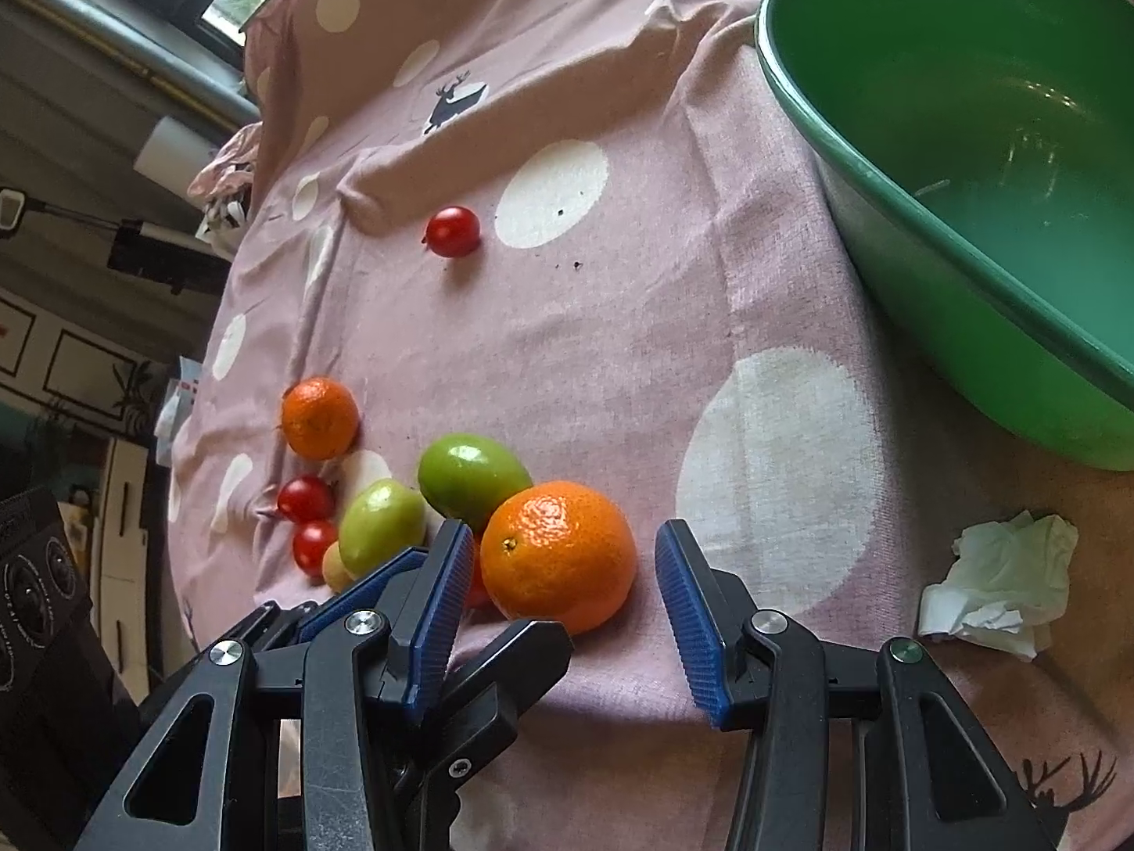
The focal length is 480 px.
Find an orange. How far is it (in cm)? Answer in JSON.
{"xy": [559, 549], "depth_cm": 12.0}
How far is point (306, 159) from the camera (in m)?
0.464
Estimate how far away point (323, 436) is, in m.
0.222
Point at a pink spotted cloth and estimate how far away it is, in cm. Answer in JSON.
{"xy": [664, 324], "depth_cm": 16.3}
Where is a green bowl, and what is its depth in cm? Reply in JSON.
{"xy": [938, 154], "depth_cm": 12.1}
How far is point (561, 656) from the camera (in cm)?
9.6
